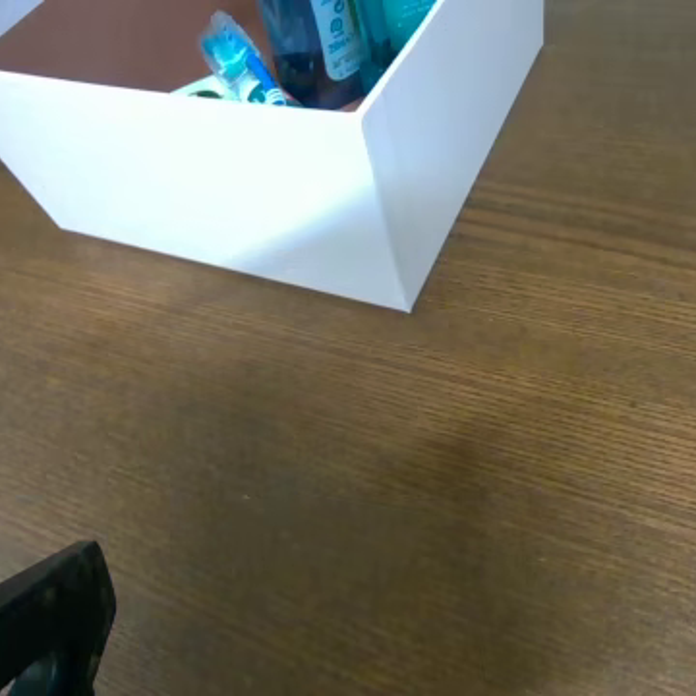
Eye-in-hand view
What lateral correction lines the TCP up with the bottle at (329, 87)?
Left: 4.4 cm
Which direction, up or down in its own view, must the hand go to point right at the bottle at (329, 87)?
Up
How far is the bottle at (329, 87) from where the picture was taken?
31.7 cm
